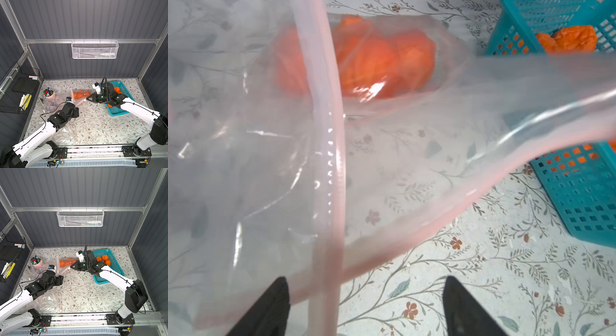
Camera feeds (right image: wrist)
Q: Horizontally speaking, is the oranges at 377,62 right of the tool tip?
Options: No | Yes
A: Yes
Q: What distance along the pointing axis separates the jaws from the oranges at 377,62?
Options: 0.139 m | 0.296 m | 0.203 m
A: 0.139 m
